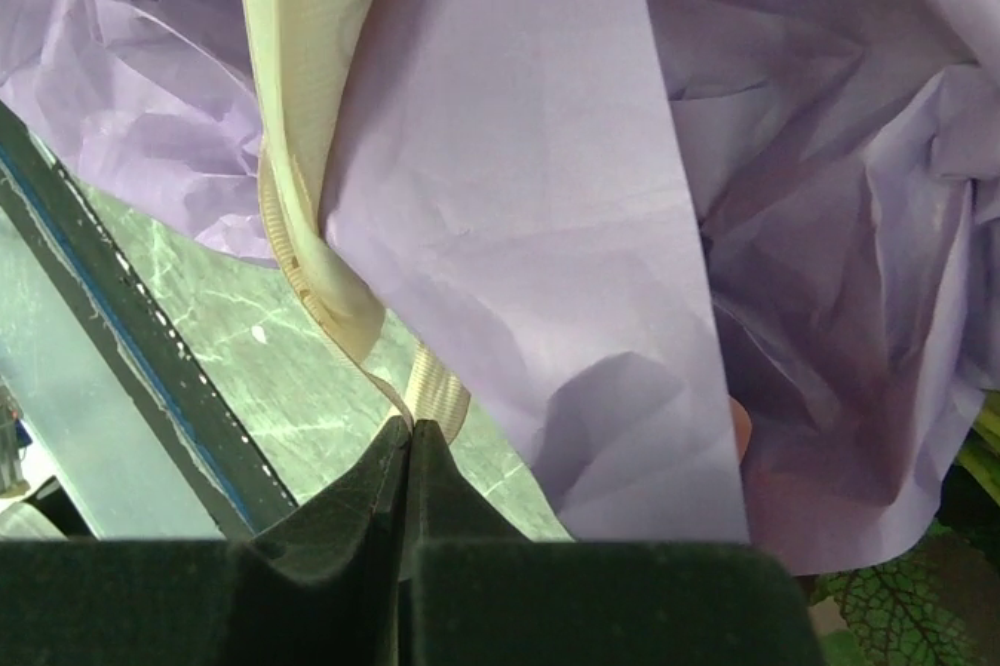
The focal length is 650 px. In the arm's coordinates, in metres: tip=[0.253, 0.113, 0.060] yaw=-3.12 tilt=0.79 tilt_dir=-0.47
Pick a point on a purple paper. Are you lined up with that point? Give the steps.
Purple paper: pixel (858, 110)
Where the gripper would land if lowered straight down: (536, 351)
Offset right in the image ≈ 0.069 m
Offset up in the image ≈ 0.079 m
Image right, in the arm's axes = (cos(yaw), sin(yaw)) = (cos(-3.12), sin(-3.12)) = (-1.000, -0.022)
Image up, in the arm's axes = (-sin(yaw), cos(yaw)) = (0.022, -1.000)
Move = offset right × image right + offset up × image up = 0.069 × (-1.000, -0.022) + 0.079 × (0.022, -1.000) = (-0.067, -0.081) m
Target = tip + move = (0.253, 0.113) + (-0.067, -0.081) = (0.186, 0.032) m
Length of the move = √((-0.067)² + (-0.081)²) = 0.105 m
Lined up (within 0.02 m)? 0.105 ≥ 0.02, so no
